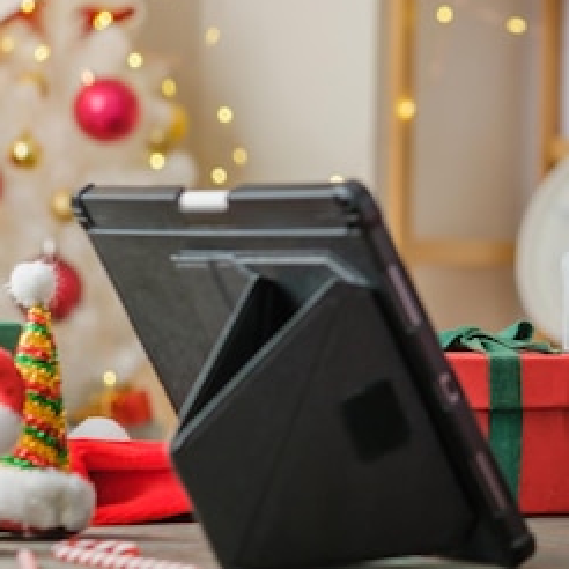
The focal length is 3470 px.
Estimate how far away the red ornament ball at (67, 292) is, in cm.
396.3
